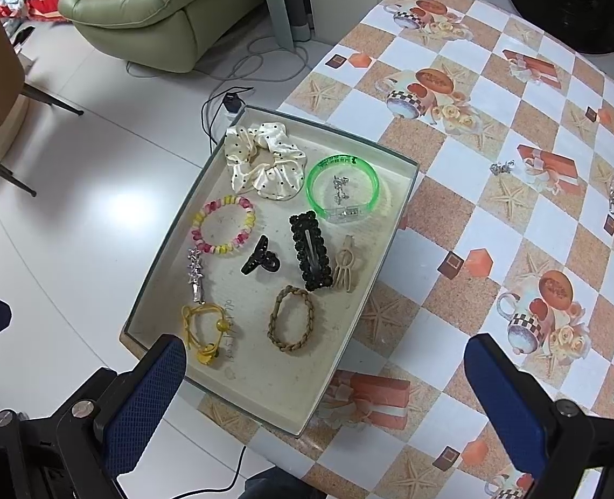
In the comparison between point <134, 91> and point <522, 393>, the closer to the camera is point <522, 393>.
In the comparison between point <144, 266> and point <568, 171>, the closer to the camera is point <568, 171>.
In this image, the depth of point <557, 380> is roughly 0.27 meters.
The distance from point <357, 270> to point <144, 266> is 0.88 meters.
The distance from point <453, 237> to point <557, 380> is 0.21 meters.
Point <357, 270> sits 0.33 meters from the camera.
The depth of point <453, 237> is 0.33 meters.
